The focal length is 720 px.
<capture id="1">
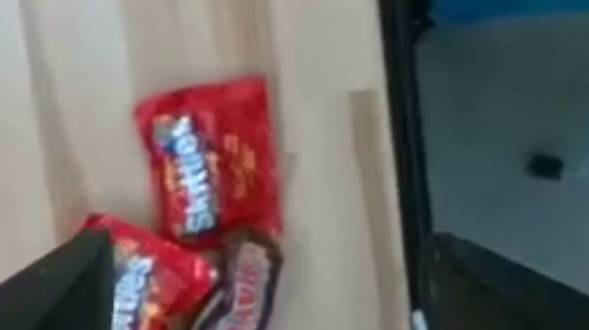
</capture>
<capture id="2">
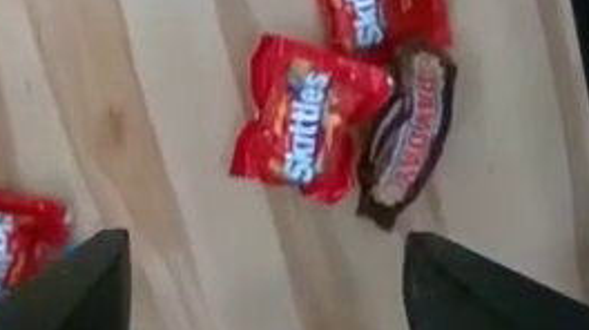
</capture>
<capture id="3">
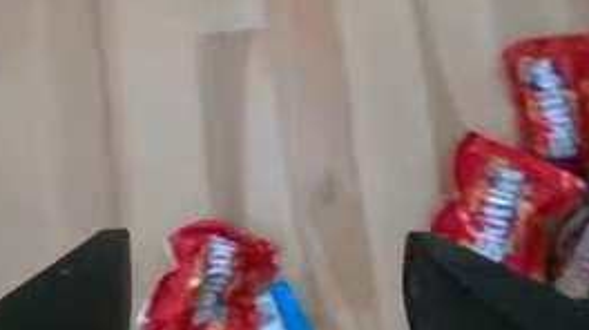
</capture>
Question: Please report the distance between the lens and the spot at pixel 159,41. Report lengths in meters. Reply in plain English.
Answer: Looks like 0.419 m.

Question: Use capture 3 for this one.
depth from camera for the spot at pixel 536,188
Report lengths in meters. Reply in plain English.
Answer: The depth is 0.405 m.

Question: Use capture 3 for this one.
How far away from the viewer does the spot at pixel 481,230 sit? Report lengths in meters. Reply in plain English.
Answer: Maybe 0.401 m.

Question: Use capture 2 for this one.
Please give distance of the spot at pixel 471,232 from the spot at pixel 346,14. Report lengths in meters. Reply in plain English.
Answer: Close to 0.140 m.

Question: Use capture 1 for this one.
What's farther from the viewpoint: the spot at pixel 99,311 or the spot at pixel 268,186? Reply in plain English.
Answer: Looks like the spot at pixel 268,186.

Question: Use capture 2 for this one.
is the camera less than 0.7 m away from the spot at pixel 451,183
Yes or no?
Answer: Yes

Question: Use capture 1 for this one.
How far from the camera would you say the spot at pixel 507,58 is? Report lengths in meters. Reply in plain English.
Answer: It's roughly 1.469 m from the lens.

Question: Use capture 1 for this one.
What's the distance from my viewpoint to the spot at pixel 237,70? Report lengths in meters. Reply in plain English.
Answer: Approximately 0.364 m.

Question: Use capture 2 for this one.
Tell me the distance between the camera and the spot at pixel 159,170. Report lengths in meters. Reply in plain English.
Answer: I'd estimate 0.351 m.

